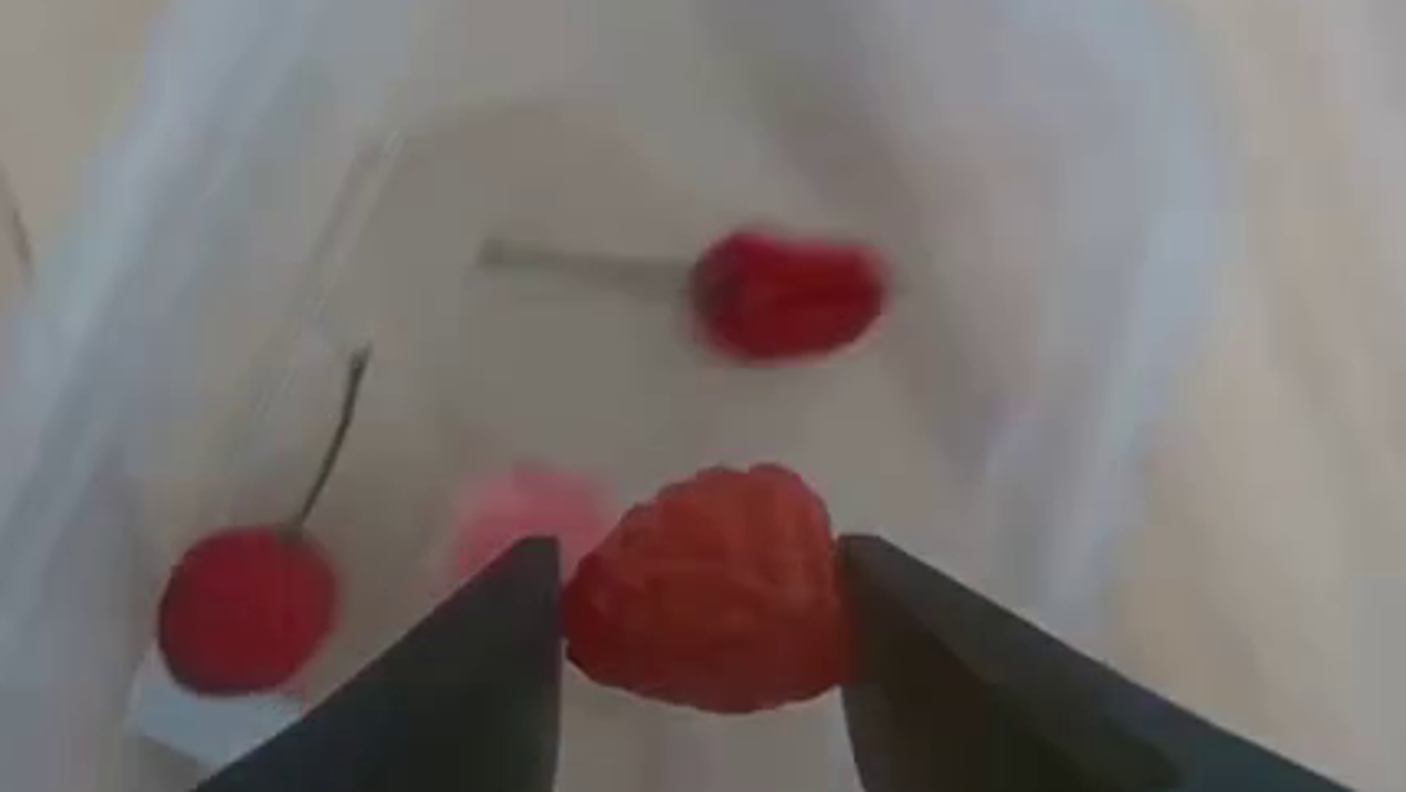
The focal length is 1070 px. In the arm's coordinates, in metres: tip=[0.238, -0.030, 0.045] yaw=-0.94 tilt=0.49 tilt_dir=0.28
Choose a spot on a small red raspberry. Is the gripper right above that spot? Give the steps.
Small red raspberry: pixel (707, 583)
Where the gripper would land: (712, 569)
Error right in the picture ≈ -0.004 m
Error up in the picture ≈ -0.001 m
Picture right, in the arm's axes = (cos(yaw), sin(yaw)) = (cos(-0.94), sin(-0.94)) = (0.590, -0.808)
Picture up, in the arm's axes = (-sin(yaw), cos(yaw)) = (0.808, 0.590)
Move = error right · picture right + error up · picture up = -0.004 · (0.590, -0.808) + (-0.001) · (0.808, 0.590) = (-0.003, 0.003) m
New position = tip + move = (0.238, -0.030) + (-0.003, 0.003) = (0.235, -0.027) m
Distance to move = √((-0.003)² + 0.003²) = 0.004 m
Lined up (within 0.02 m)? 0.004 < 0.02, so yes
